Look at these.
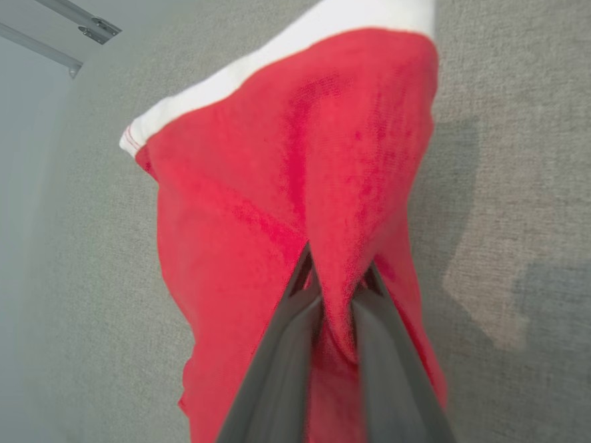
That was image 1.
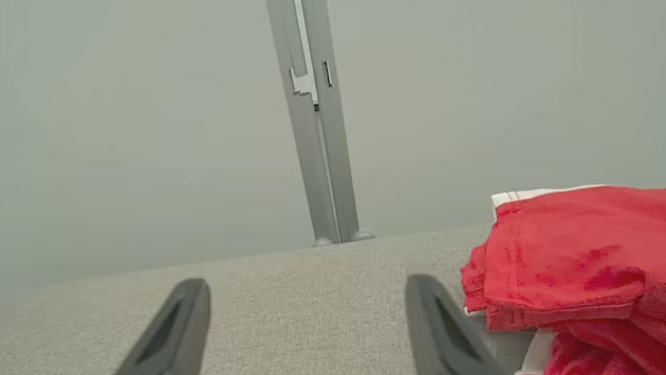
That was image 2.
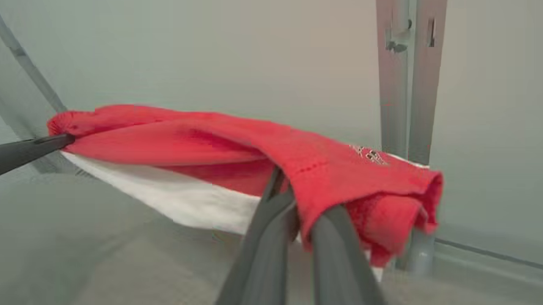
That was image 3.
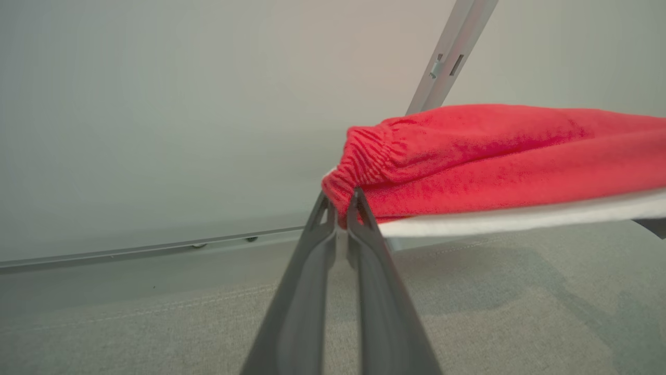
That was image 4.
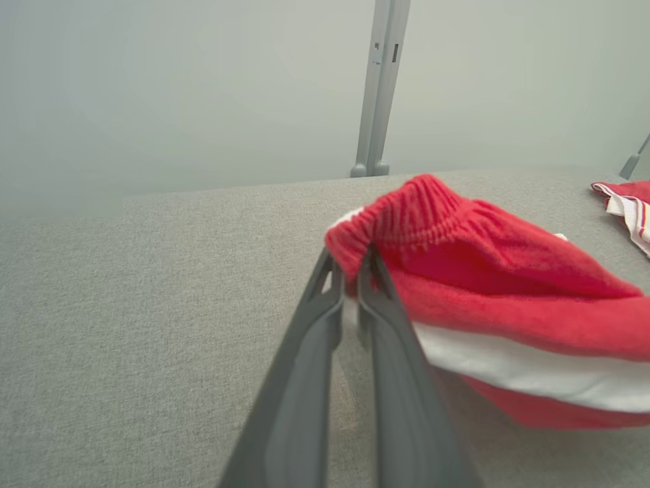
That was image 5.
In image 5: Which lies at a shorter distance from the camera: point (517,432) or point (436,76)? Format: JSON {"estimate": "point (517,432)"}
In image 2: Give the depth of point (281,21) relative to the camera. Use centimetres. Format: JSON {"estimate_cm": 72.9}
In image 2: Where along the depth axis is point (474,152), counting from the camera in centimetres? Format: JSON {"estimate_cm": 77.8}
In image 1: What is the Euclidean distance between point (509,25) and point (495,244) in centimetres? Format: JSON {"estimate_cm": 10.0}
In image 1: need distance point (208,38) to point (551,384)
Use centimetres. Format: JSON {"estimate_cm": 31.2}
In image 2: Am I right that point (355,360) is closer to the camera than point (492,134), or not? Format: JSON {"estimate": true}
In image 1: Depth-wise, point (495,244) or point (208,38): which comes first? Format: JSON {"estimate": "point (495,244)"}
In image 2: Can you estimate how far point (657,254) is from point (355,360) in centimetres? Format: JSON {"estimate_cm": 17.3}
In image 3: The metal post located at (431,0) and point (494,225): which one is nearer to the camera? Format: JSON {"estimate": "metal post located at (431,0)"}
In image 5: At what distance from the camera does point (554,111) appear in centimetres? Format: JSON {"estimate_cm": 83.2}
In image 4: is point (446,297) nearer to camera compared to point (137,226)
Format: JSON {"estimate": true}
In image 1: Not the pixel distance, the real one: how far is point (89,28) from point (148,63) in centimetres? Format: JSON {"estimate_cm": 75.8}
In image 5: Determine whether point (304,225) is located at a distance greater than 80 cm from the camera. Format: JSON {"estimate": false}
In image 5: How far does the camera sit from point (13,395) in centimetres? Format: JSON {"estimate_cm": 21.8}
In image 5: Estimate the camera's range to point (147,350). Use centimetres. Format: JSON {"estimate_cm": 24.5}
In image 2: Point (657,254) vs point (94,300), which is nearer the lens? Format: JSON {"estimate": "point (657,254)"}
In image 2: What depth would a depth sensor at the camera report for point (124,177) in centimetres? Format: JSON {"estimate_cm": 81.0}
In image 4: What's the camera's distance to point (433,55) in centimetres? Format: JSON {"estimate_cm": 35.6}
